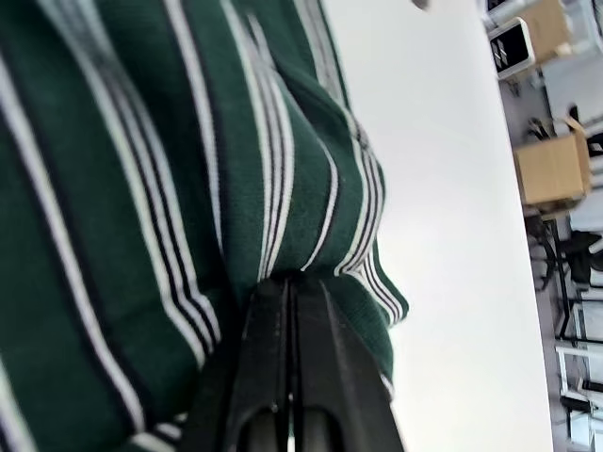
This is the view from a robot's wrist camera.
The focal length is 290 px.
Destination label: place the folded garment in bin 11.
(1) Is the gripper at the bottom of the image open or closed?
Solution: The gripper appears to be closed.
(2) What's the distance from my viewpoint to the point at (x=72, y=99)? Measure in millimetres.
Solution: Approximately 62 mm.
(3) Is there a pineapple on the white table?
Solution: No, there is no pineapple on the white table.
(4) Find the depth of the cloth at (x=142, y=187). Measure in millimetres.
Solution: Roughly 70 mm from the viewpoint.
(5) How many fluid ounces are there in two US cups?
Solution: 16 US fluid ounces
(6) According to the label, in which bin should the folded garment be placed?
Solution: The folded garment should be placed in bin 11.
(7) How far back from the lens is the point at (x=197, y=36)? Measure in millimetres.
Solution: Estimated at 67 mm.
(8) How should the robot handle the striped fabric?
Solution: Pinch a fold and lift gently.
